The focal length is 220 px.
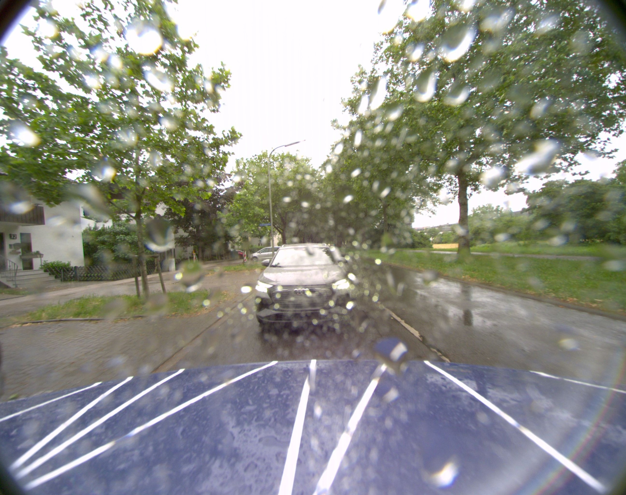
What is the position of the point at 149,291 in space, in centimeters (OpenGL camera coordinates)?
(-680, -173, -909)

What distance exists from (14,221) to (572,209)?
139ft

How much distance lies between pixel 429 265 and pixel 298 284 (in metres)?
11.0

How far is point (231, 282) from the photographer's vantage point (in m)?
11.1

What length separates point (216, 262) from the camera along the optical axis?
24.9 metres

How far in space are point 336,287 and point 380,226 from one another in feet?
178

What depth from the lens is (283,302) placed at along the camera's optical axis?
11.9 ft

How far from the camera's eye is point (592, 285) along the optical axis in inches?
238

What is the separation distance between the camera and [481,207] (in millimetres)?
73098

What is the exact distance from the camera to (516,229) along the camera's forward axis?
141 feet

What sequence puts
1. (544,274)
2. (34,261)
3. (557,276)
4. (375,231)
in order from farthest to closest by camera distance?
1. (375,231)
2. (34,261)
3. (544,274)
4. (557,276)

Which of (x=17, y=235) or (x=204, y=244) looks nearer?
(x=17, y=235)

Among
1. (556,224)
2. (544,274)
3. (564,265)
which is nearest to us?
(544,274)

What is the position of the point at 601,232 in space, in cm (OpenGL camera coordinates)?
(2529, 155, -1940)

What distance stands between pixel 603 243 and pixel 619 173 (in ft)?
95.3

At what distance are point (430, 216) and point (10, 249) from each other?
35931mm

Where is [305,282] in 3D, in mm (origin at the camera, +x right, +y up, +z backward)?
(-152, -590, -4005)

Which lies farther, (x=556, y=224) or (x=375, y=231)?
(x=375, y=231)

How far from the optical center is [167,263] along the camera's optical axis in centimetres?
1669

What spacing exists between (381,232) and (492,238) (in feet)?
72.4

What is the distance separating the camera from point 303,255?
5275 millimetres

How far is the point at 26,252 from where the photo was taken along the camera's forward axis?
494 inches

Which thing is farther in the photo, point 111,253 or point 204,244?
point 204,244
